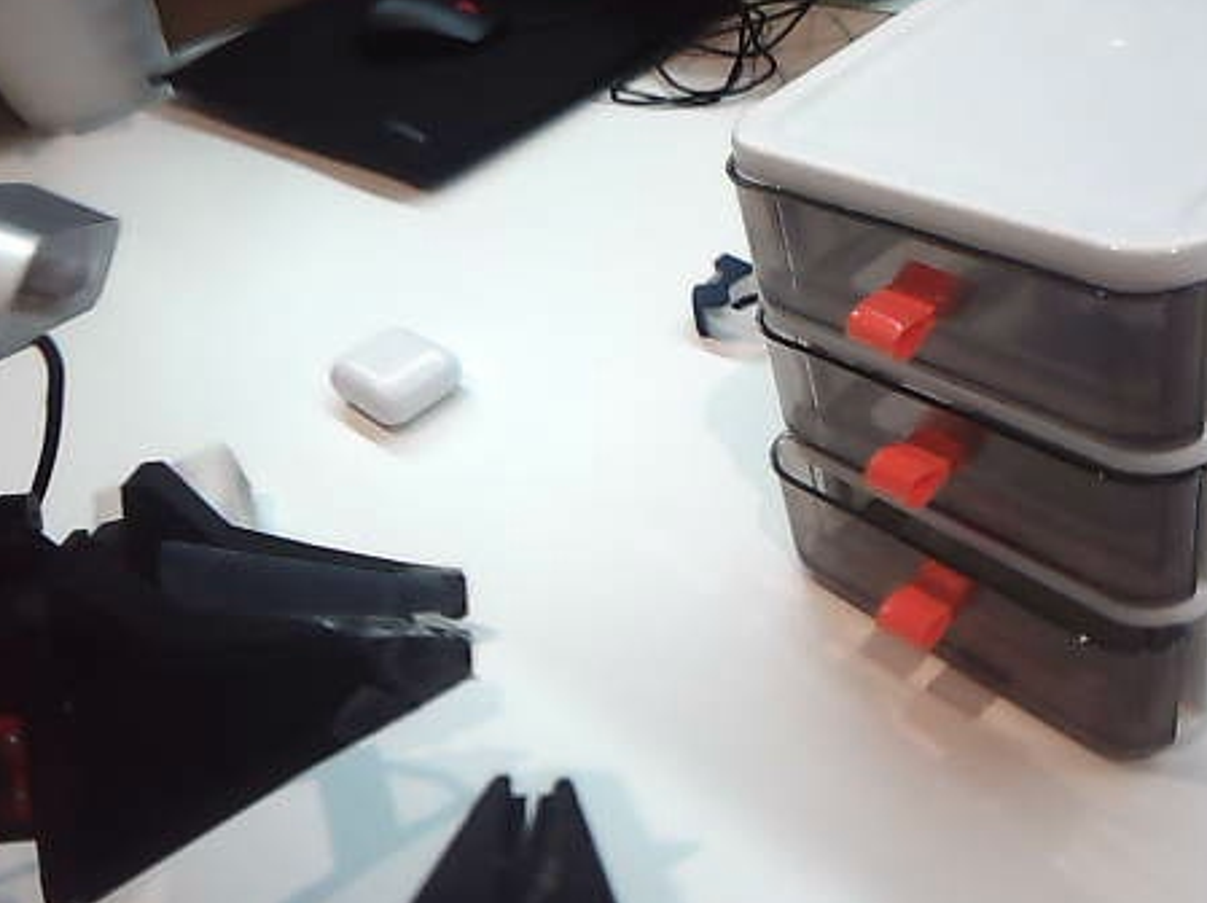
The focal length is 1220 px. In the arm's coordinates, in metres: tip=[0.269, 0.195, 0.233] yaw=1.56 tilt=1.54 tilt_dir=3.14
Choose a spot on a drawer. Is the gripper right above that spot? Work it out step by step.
Drawer: pixel (1114, 530)
Going straight down, the gripper lands: below the picture
Error right in the picture ≈ 0.092 m
Error up in the picture ≈ 0.162 m
Picture right, in the arm's axes = (cos(yaw), sin(yaw)) = (cos(1.56), sin(1.56)) = (0.011, 1.000)
Picture up, in the arm's axes = (-sin(yaw), cos(yaw)) = (-1.000, 0.011)
Move = error right × picture right + error up × picture up = 0.092 × (0.011, 1.000) + 0.162 × (-1.000, 0.011) = (-0.161, 0.094) m
Target = tip + move = (0.269, 0.195) + (-0.161, 0.094) = (0.108, 0.289) m
Length of the move = √((-0.161)² + 0.094²) = 0.186 m
Lined up (within 0.02 m)? 0.186 ≥ 0.02, so no
